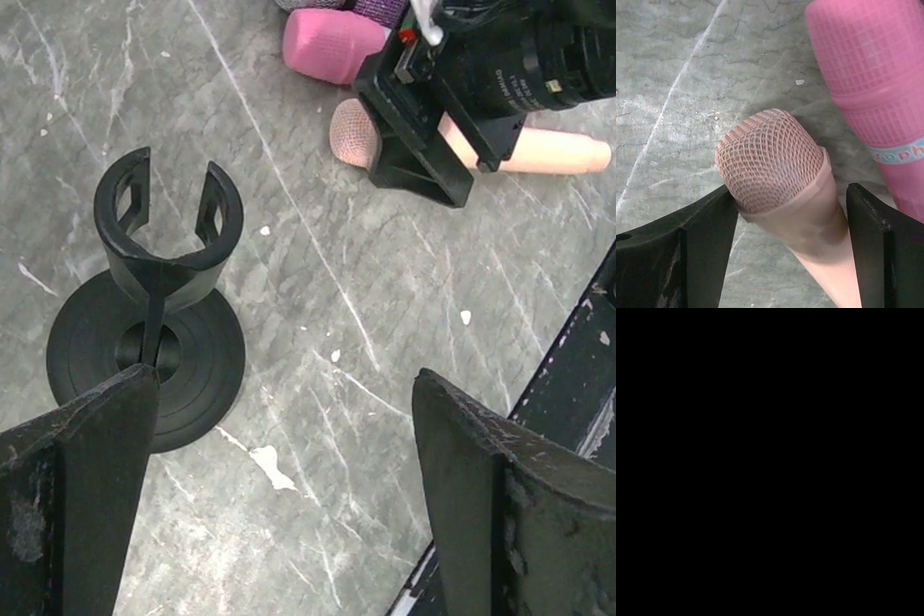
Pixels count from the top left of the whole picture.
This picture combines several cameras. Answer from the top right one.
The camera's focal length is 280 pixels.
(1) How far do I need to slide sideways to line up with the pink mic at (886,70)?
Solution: It comes to 1.3in to the right.
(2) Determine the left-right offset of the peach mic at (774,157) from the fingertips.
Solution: Should be 0.3in to the left.
